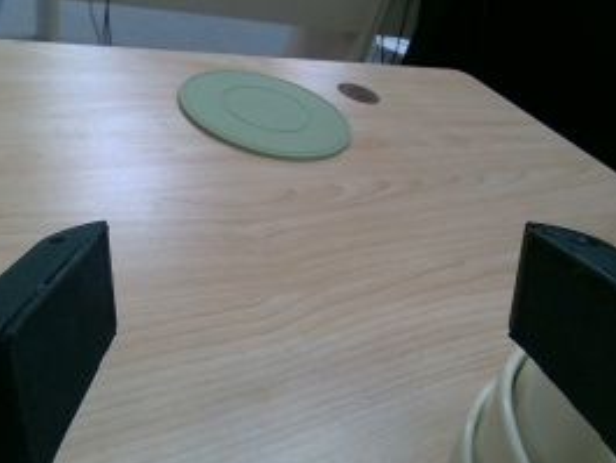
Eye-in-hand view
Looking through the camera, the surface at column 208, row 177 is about 0.355 m away.
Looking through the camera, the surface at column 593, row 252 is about 0.088 m away.
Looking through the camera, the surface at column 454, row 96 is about 0.643 m away.
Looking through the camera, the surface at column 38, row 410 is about 0.067 m away.
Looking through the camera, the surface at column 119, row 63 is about 0.455 m away.
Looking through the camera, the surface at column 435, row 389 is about 0.270 m away.
